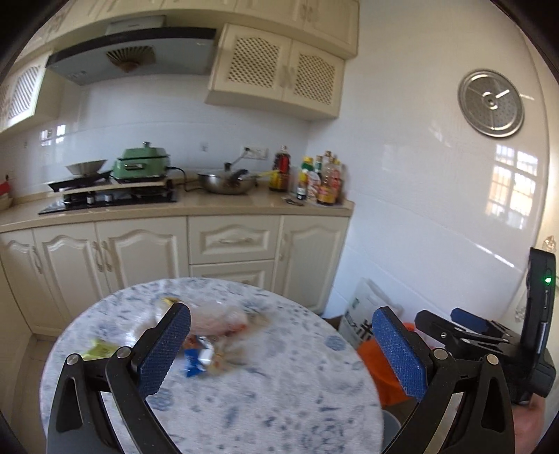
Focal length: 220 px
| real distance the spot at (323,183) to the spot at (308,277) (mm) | 522 |
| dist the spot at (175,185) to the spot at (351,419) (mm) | 1238 |
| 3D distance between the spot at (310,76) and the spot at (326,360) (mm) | 1353 |
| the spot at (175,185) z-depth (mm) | 1086 |
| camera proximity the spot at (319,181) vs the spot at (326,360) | spot at (326,360) |
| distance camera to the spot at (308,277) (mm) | 1217 |
